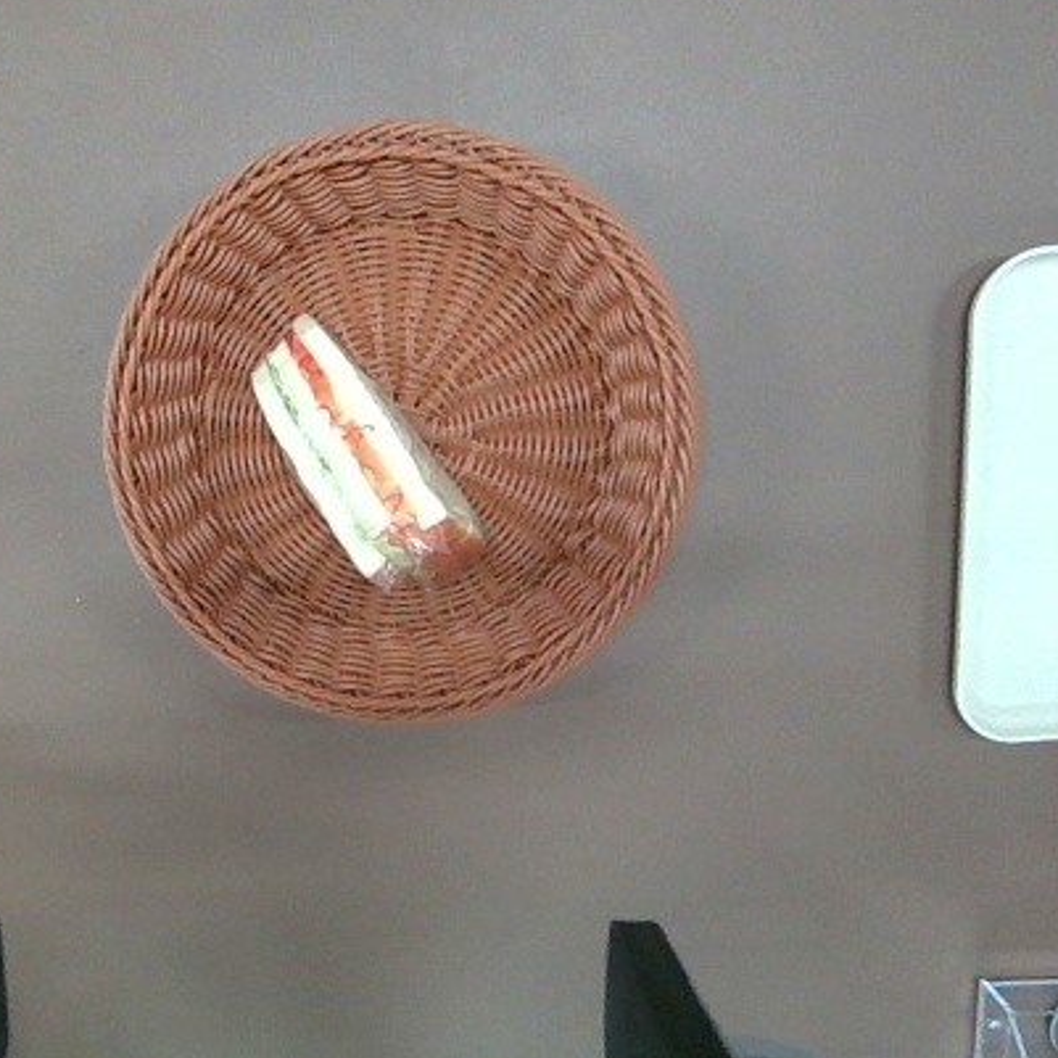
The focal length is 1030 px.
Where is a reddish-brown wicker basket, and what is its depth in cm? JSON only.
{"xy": [492, 291], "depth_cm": 52.3}
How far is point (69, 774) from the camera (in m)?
0.623
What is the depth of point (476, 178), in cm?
47.6
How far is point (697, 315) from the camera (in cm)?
53.4
